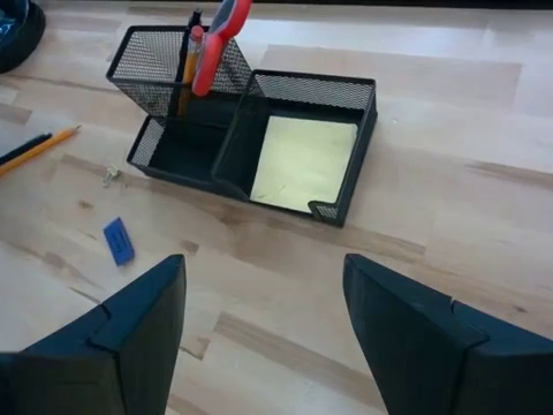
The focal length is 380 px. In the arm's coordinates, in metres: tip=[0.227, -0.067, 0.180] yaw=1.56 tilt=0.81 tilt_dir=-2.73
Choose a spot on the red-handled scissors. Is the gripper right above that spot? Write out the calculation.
Red-handled scissors: pixel (220, 34)
Spot straight below the gripper: (357, 318)
Error right in the image ≈ -0.053 m
Error up in the image ≈ 0.169 m
Image right, in the arm's axes = (cos(yaw), sin(yaw)) = (cos(1.56), sin(1.56)) = (0.011, 1.000)
Image up, in the arm's axes = (-sin(yaw), cos(yaw)) = (-1.000, 0.011)
Move = error right × image right + error up × image up = -0.053 × (0.011, 1.000) + 0.169 × (-1.000, 0.011) = (-0.170, -0.051) m
Goal = tip + move = (0.227, -0.067) + (-0.170, -0.051) = (0.057, -0.118) m
Length of the move = √((-0.170)² + (-0.051)²) = 0.177 m
Lined up (within 0.02 m)? 0.177 ≥ 0.02, so no
